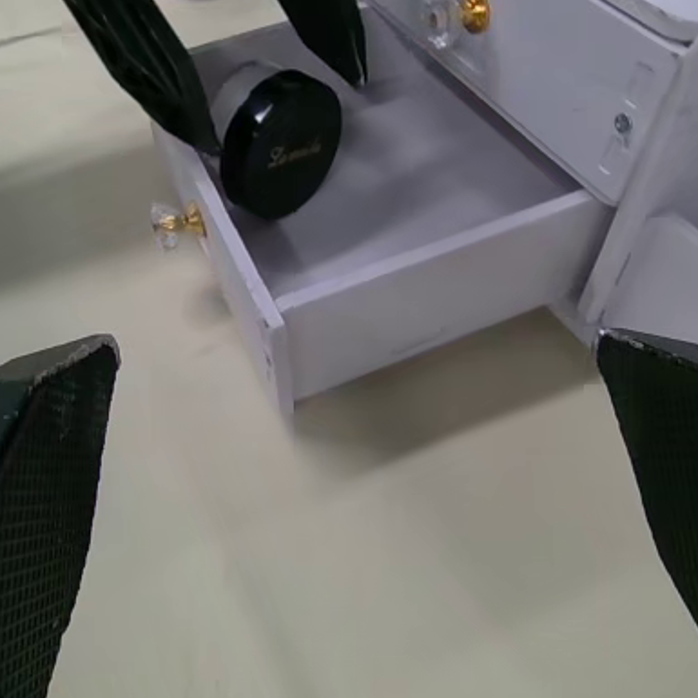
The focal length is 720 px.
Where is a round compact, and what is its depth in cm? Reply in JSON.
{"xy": [276, 116], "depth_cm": 24.6}
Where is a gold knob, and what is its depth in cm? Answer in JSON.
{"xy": [472, 8], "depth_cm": 23.5}
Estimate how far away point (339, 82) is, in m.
0.33
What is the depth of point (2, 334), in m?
0.27
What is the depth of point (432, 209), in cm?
28.8
